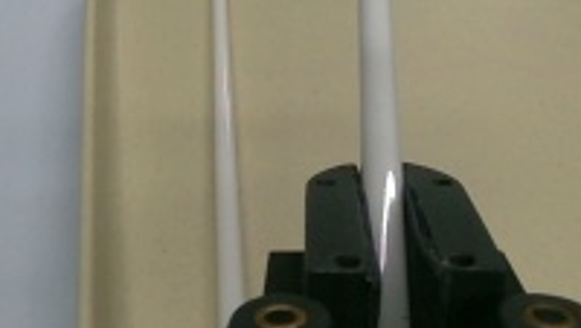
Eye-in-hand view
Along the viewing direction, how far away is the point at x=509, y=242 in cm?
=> Its depth is about 16.7 centimeters.
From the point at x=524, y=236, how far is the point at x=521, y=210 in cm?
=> Roughly 0.9 centimeters in a straight line.
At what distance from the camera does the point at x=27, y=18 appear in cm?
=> Depth: 20.0 centimeters.
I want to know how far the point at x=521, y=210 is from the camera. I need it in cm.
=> Somewhere near 17.4 centimeters.
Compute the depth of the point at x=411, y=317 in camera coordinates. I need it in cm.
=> Close to 8.7 centimeters.
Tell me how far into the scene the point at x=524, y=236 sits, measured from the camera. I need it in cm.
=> It's roughly 16.8 centimeters from the lens.
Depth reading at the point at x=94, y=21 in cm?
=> The depth is 18.6 centimeters.
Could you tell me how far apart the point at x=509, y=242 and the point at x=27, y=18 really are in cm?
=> Around 15.9 centimeters.
